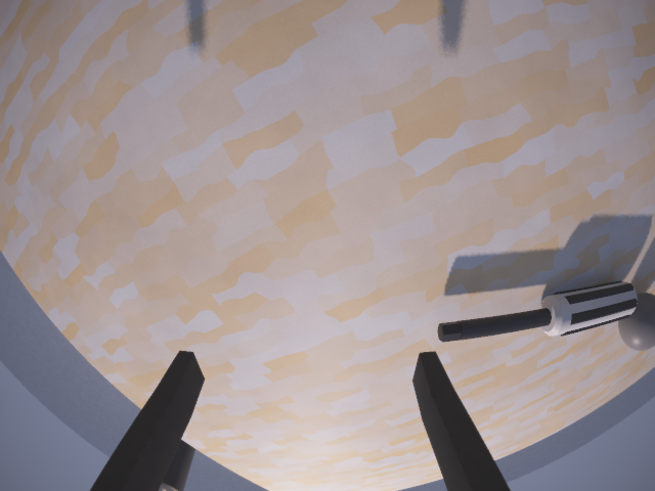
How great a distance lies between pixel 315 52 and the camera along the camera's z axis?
97 millimetres

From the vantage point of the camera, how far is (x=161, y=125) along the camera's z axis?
0.358 feet

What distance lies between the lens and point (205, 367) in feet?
0.58

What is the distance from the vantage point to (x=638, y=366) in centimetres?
19.6

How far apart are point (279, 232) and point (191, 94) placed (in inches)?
2.72

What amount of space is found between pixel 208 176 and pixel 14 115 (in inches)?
5.43

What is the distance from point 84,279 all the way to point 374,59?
0.640 ft

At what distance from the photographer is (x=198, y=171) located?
0.12 meters

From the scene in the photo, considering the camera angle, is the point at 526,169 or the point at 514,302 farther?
the point at 514,302

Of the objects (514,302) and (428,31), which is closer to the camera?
(428,31)

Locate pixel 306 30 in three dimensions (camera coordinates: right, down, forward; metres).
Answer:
(-0.008, -0.078, 0.093)

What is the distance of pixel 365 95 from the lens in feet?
0.34

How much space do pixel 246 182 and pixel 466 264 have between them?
106 mm

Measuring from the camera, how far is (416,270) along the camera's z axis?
13.9 centimetres

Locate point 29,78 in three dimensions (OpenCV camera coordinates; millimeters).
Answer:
(-159, -89, 91)

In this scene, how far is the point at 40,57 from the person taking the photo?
8.7 cm

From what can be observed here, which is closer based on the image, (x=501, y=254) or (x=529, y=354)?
(x=501, y=254)
